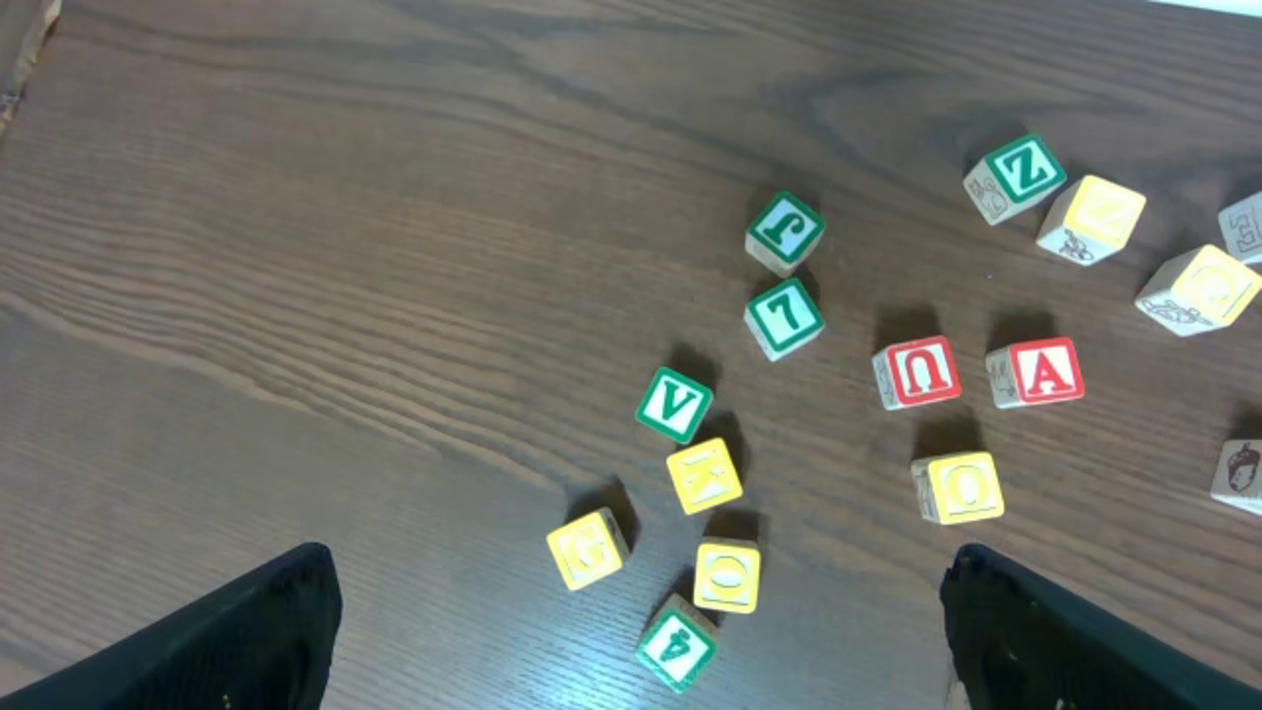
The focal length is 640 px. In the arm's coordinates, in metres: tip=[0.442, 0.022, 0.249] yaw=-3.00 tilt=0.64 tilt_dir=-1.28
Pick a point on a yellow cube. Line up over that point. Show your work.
Yellow cube: at (702, 470)
Where the gripper would land: (681, 507)
Error right in the picture ≈ 0.011 m
Error up in the picture ≈ 0.018 m
Picture right, in the arm's axes = (cos(yaw), sin(yaw)) = (cos(-3.00), sin(-3.00)) = (-0.990, -0.141)
Picture up, in the arm's axes = (-sin(yaw), cos(yaw)) = (0.141, -0.990)
Move = error right * picture right + error up * picture up = 0.011 * (-0.990, -0.141) + 0.018 * (0.141, -0.990) = (-0.008, -0.019) m
Target = tip + move = (0.442, 0.022) + (-0.008, -0.019) = (0.434, 0.003) m
Distance to move = sqrt((-0.008)^2 + (-0.019)^2) = 0.021 m
Lined up already (within 0.02 m)? 0.021 >= 0.02, so no
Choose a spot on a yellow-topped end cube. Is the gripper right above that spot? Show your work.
Yellow-topped end cube: at (584, 543)
Where the gripper would land: (681, 507)
Error right in the picture ≈ -0.048 m
Error up in the picture ≈ -0.018 m
Picture right, in the arm's axes = (cos(yaw), sin(yaw)) = (cos(-3.00), sin(-3.00)) = (-0.990, -0.141)
Picture up, in the arm's axes = (-sin(yaw), cos(yaw)) = (0.141, -0.990)
Move = error right * picture right + error up * picture up = -0.048 * (-0.990, -0.141) + (-0.018) * (0.141, -0.990) = (0.045, 0.025) m
Target = tip + move = (0.442, 0.022) + (0.045, 0.025) = (0.487, 0.047) m
Distance to move = sqrt(0.045^2 + 0.025^2) = 0.051 m
Lined up (within 0.02 m)? 0.051 >= 0.02, so no
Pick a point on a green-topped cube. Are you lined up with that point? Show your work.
Green-topped cube: at (781, 314)
Where the gripper would land: (681, 507)
Error right in the picture ≈ 0.051 m
Error up in the picture ≈ 0.095 m
Picture right, in the arm's axes = (cos(yaw), sin(yaw)) = (cos(-3.00), sin(-3.00)) = (-0.990, -0.141)
Picture up, in the arm's axes = (-sin(yaw), cos(yaw)) = (0.141, -0.990)
Move = error right * picture right + error up * picture up = 0.051 * (-0.990, -0.141) + 0.095 * (0.141, -0.990) = (-0.037, -0.101) m
Target = tip + move = (0.442, 0.022) + (-0.037, -0.101) = (0.405, -0.079) m
Distance to move = sqrt((-0.037)^2 + (-0.101)^2) = 0.108 m
Lined up (within 0.02 m)? 0.108 >= 0.02, so no
